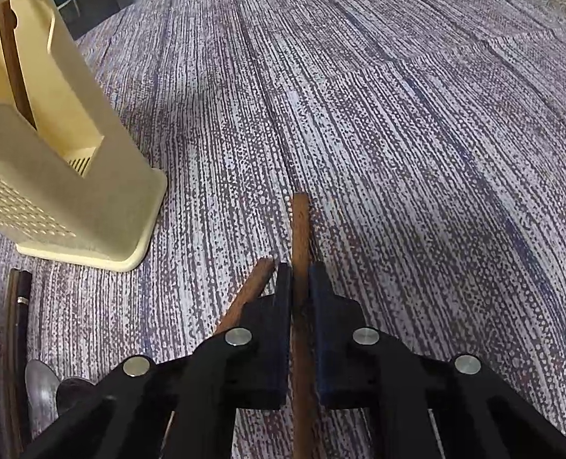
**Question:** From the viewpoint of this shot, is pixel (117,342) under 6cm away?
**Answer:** No.

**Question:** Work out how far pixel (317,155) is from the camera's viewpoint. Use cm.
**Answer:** Roughly 16.1cm.

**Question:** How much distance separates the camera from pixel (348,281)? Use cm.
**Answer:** Roughly 12.9cm.

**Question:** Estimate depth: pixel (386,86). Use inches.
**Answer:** Roughly 6.8in.

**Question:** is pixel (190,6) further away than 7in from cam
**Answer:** Yes.

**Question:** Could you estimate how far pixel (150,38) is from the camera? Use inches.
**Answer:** Roughly 11.4in.

